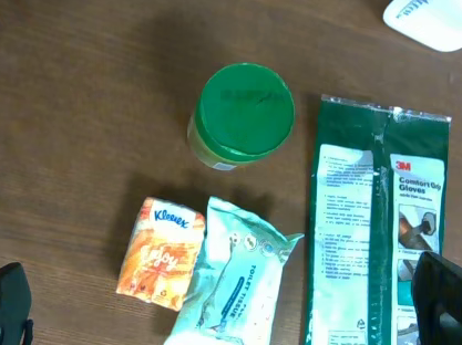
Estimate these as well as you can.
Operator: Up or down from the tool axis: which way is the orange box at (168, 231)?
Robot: down
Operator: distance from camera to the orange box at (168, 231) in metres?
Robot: 0.277
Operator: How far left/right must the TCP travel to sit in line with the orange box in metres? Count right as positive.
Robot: -0.033
